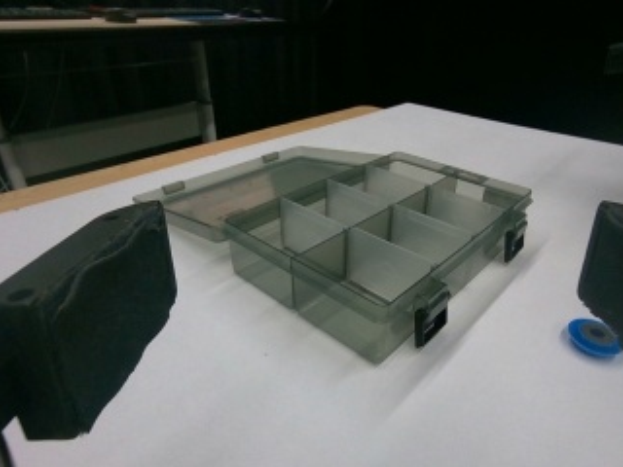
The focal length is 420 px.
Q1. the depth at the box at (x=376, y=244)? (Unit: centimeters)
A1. Approx. 25.2 centimeters.

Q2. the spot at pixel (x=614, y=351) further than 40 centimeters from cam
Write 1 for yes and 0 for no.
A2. 0

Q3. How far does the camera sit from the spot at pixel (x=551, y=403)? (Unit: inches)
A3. Approx. 7.6 inches.

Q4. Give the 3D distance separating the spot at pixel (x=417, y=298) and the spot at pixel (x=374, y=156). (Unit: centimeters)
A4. Approx. 23.5 centimeters.

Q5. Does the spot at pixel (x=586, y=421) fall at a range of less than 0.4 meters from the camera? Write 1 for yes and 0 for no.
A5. 1

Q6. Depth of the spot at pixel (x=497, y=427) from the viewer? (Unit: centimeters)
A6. Approx. 18.4 centimeters.

